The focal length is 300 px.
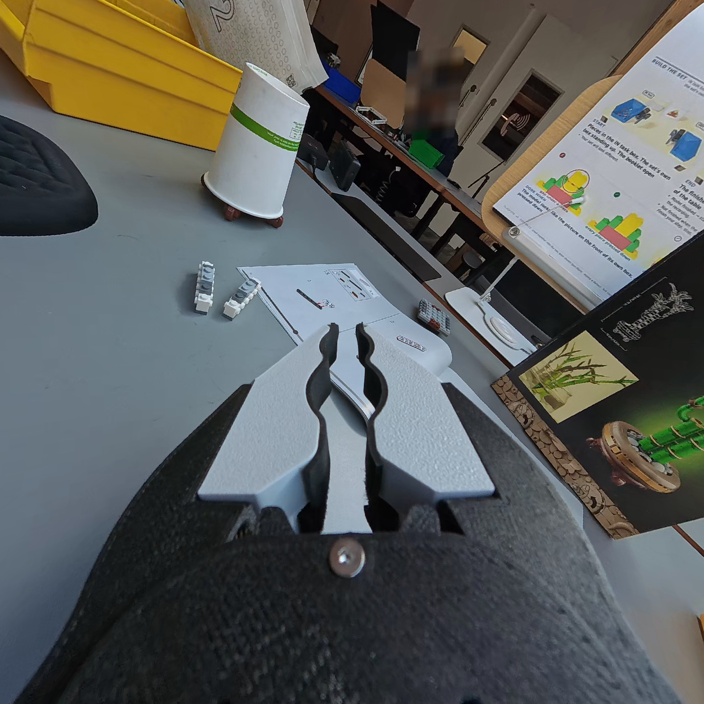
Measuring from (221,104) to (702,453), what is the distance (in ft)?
2.04

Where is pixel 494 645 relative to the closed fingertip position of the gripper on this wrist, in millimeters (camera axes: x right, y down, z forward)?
(21, 54, -112)

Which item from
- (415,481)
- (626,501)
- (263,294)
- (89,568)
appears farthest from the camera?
(626,501)

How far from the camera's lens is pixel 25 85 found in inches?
11.40

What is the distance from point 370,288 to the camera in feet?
1.27

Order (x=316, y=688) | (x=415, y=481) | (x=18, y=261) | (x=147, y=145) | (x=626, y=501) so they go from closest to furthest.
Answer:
(x=316, y=688) → (x=415, y=481) → (x=18, y=261) → (x=626, y=501) → (x=147, y=145)

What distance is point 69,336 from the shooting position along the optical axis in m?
0.16

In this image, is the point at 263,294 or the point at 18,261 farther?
the point at 263,294

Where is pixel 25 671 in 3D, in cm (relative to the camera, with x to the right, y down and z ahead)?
(-10.3, 10.0, 9.3)

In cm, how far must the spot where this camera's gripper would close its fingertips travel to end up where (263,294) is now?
14.6

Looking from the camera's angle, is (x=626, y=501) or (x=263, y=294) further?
(x=626, y=501)

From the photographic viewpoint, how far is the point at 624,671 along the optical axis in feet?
0.14

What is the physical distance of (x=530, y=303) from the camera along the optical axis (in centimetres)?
121.2

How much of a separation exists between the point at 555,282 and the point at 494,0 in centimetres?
525.2

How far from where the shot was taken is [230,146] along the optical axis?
0.937 ft

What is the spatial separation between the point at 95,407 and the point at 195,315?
0.290 feet

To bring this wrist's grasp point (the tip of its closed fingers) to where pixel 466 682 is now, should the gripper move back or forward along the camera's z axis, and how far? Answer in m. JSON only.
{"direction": "back", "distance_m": 0.115}

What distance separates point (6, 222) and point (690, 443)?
1.749ft

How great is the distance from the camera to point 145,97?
12.48 inches

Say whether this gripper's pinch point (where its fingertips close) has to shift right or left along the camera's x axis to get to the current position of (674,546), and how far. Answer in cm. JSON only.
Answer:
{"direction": "right", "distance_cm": 39.0}

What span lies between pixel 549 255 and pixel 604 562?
0.35m

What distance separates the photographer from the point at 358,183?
2032 mm

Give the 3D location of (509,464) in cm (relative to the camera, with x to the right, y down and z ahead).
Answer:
(3.7, 2.7, 7.0)

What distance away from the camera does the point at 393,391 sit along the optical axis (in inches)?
3.63

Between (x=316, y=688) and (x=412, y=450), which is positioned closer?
(x=316, y=688)

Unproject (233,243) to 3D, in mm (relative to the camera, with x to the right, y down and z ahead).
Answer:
(-120, -110, 298)

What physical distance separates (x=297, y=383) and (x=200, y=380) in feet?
0.39
